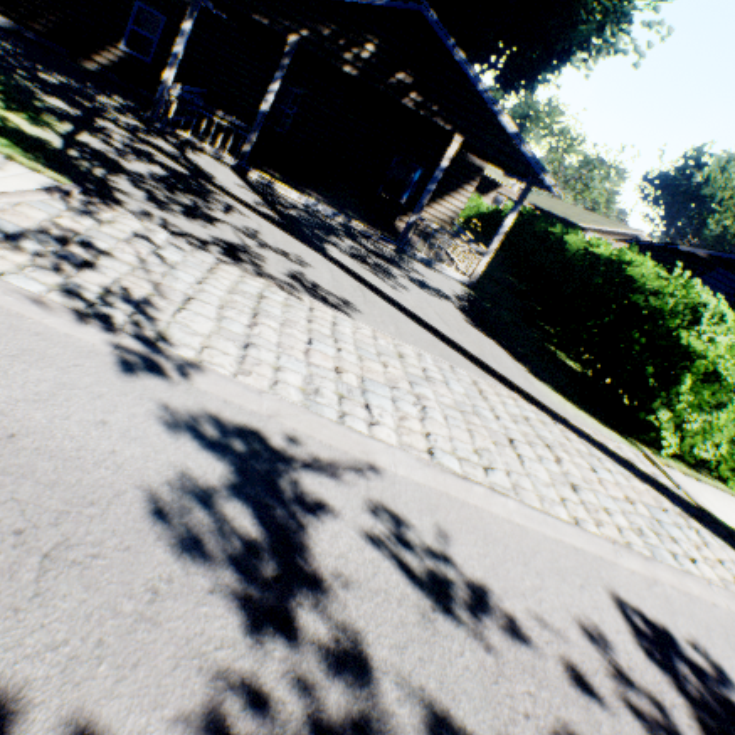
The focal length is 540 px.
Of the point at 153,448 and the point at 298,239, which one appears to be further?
the point at 298,239

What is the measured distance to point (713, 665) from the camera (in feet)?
16.3

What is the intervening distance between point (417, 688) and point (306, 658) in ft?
2.24

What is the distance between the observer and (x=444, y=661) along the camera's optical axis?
11.5 ft

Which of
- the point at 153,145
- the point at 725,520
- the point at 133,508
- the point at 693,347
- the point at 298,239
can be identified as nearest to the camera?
the point at 133,508

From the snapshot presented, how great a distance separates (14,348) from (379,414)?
10.9 feet

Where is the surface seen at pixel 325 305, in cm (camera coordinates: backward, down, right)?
(-808, -98, -64)

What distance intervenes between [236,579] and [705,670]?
13.6 feet

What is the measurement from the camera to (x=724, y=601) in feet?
20.2

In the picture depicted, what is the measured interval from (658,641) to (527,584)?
130cm

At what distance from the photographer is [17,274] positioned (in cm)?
462

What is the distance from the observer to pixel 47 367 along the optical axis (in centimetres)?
386

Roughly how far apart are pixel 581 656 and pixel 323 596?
2.09 meters

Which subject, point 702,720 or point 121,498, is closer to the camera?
point 121,498

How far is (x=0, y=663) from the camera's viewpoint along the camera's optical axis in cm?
229

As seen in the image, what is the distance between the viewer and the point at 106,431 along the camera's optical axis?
143 inches

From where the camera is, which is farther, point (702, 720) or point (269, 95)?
point (269, 95)

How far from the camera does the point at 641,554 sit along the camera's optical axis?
6127mm

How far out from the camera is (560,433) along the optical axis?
27.3 ft

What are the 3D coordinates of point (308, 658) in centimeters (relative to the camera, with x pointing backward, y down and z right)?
(-303, 151, -31)

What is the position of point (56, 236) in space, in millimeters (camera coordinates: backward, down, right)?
(-5529, -1405, -3292)

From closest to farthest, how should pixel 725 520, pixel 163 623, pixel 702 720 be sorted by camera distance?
pixel 163 623
pixel 702 720
pixel 725 520

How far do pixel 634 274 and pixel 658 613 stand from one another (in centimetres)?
712
